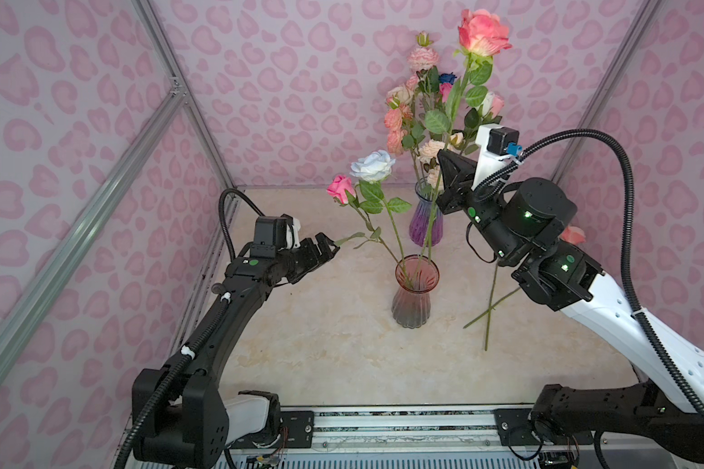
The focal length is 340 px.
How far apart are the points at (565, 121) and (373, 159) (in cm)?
76.6
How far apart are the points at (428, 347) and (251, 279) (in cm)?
51.4
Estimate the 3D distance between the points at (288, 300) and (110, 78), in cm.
66.2
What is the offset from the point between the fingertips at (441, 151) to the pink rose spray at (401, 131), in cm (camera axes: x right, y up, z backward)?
-4.5, 10.2, -27.4
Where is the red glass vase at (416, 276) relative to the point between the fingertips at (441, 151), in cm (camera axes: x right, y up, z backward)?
-1.1, -25.3, -25.0
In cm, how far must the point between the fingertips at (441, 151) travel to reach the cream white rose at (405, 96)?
35.1
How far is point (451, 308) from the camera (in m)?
0.935
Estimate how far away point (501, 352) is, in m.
0.857
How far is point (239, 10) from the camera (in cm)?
83.1
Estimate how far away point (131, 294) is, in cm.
78.2
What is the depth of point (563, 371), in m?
0.830
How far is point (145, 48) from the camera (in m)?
0.834
